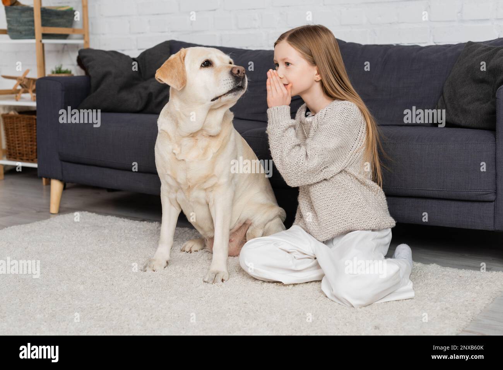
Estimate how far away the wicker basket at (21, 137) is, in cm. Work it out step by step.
Edge pixels: (20, 112), (20, 161)
Physical size ≈ 35.7 cm
Size in the image = 161 - 112 = 49 px
Focal length ≈ 530 px
Depth = focal length × physical size / size in the image = 530 × 35.7 / 49 = 386.1 cm
